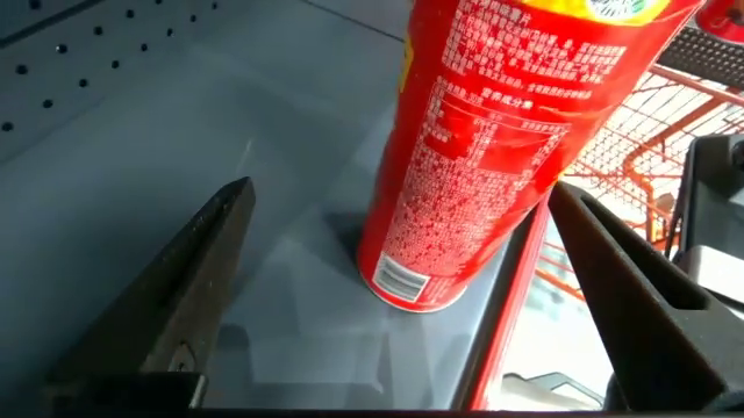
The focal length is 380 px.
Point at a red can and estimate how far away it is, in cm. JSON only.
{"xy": [523, 69], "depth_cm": 8.6}
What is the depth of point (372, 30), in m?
0.34
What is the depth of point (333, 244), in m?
0.22
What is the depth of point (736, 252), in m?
0.36
